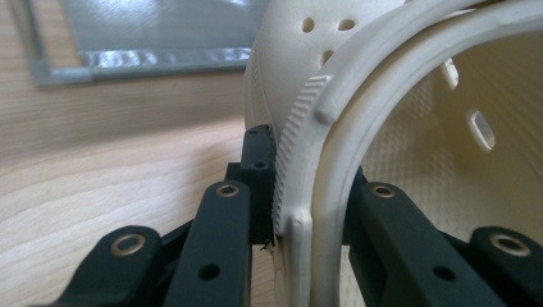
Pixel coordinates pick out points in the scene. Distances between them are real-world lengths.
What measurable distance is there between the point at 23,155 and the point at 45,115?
1.20 inches

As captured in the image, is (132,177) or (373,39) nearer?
(373,39)

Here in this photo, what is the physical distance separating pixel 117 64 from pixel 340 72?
8.45 inches

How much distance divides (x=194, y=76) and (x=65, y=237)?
15.9 centimetres

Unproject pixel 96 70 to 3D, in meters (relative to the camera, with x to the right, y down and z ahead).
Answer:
(-0.133, -0.063, 0.210)

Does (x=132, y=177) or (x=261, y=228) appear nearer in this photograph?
(x=261, y=228)

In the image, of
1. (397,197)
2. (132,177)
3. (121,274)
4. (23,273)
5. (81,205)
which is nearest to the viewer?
(121,274)

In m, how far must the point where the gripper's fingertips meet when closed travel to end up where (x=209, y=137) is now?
0.137

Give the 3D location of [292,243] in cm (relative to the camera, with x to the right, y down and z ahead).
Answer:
(0.6, 2.4, 7.4)

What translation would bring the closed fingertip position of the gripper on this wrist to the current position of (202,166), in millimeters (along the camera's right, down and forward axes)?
(-64, 8, 108)

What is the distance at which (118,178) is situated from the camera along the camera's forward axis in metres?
0.189

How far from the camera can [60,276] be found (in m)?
0.154

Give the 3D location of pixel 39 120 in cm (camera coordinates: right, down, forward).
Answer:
(-15.5, -2.2, 18.3)

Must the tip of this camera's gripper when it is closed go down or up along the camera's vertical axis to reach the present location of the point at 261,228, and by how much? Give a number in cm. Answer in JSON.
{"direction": "down", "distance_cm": 2.0}

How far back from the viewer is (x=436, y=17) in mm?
70

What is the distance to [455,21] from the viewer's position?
0.071m

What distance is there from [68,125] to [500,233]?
0.762ft

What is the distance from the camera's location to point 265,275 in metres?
0.201

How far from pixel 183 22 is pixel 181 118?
11.3cm

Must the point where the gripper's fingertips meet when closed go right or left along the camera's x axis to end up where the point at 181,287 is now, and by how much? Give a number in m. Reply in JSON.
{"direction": "left", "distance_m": 0.026}

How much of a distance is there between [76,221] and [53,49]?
0.135 meters

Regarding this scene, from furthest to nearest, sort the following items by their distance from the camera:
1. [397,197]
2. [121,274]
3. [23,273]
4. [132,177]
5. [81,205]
[132,177] → [81,205] → [23,273] → [397,197] → [121,274]

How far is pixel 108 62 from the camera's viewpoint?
0.726 ft

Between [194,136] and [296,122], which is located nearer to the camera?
[296,122]

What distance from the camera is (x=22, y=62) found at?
0.638 feet

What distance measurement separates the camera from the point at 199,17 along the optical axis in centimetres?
29.0

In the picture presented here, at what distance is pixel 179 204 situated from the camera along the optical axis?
7.84 inches
